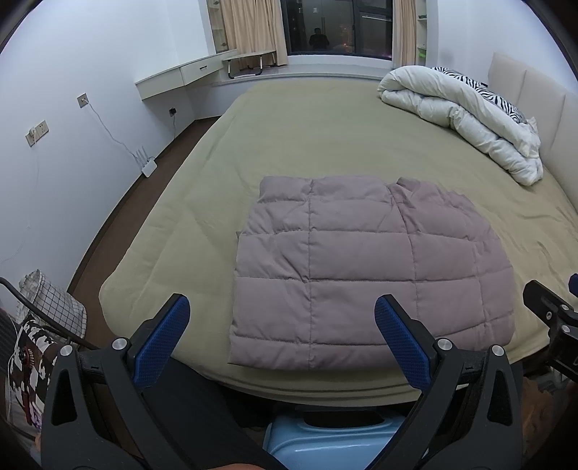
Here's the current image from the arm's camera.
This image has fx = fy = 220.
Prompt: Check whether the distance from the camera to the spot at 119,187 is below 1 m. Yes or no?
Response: No.

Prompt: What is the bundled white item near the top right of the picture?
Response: It is a folded white duvet or quilt.

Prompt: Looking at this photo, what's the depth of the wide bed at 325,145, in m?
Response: Approximately 0.626 m.

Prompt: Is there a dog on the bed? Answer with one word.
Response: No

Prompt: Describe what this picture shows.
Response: A bedroom is seen from above, with a quilted greyish-mauve pad lying on a large cream bed, a folded white quilt, a window at the far end, and black gripper parts with blue pads in the foreground.

